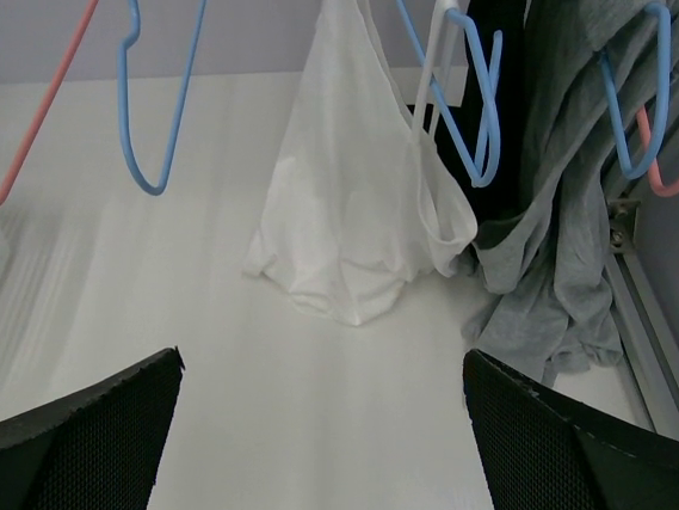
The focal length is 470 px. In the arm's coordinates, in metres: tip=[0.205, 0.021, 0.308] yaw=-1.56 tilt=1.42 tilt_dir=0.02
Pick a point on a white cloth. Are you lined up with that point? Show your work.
White cloth: at (365, 214)
Where the gripper would land if lowered straight down: (341, 493)
Error right in the image ≈ 0.031 m
Error up in the image ≈ 0.248 m
Image right, in the arm's axes = (cos(yaw), sin(yaw)) = (cos(-1.56), sin(-1.56)) = (0.011, -1.000)
Image up, in the arm's axes = (-sin(yaw), cos(yaw)) = (1.000, 0.011)
Move = error right * image right + error up * image up = 0.031 * (0.011, -1.000) + 0.248 * (1.000, 0.011) = (0.248, -0.028) m
Goal = tip + move = (0.205, 0.021) + (0.248, -0.028) = (0.453, -0.007) m
Distance to move = sqrt(0.248^2 + (-0.028)^2) = 0.250 m
Lined up (within 0.02 m)? 0.250 >= 0.02, so no
